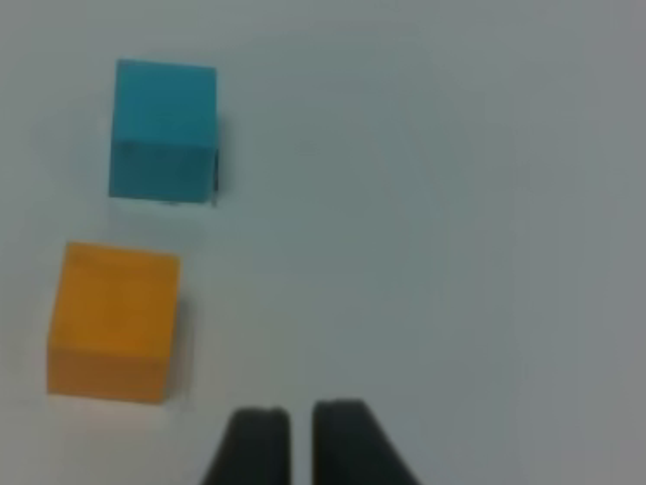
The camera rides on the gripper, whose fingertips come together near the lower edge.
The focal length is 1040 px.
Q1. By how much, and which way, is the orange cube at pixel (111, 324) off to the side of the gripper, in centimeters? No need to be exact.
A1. 5cm left, roughly.

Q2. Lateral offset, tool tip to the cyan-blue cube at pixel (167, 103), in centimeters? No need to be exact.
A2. 4cm left, roughly.

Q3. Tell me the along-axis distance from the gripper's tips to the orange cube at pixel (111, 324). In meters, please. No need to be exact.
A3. Looks like 0.21m.

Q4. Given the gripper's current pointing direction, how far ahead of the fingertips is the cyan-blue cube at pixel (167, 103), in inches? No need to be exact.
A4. 11in.

